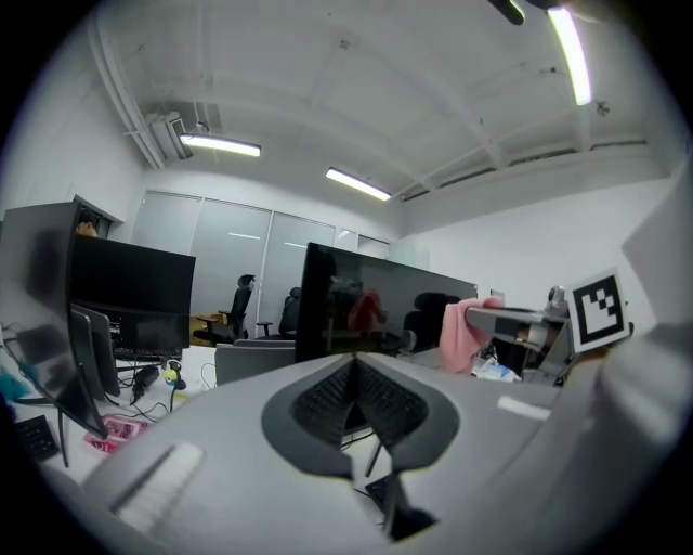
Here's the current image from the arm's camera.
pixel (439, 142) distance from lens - 205 centimetres
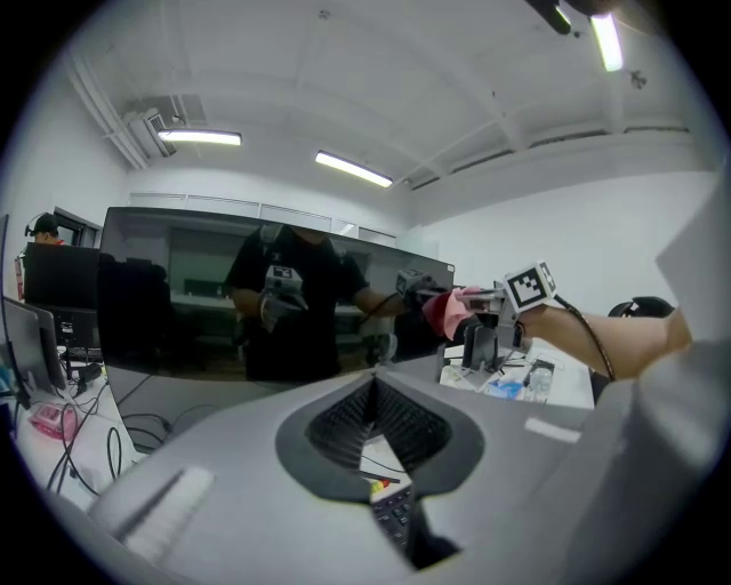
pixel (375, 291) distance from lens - 26 centimetres
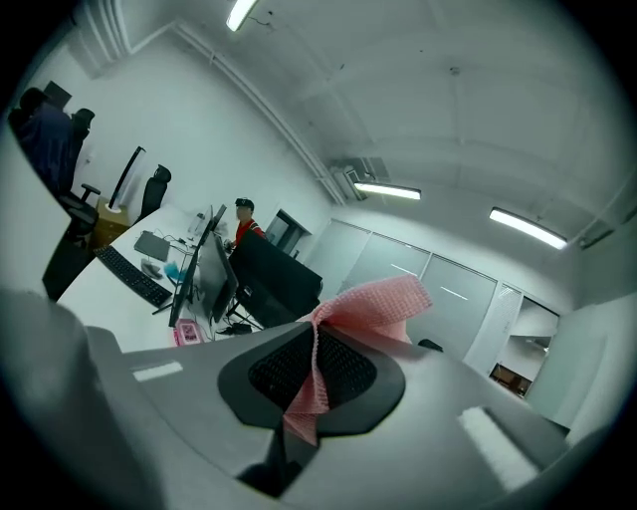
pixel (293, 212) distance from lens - 324 centimetres
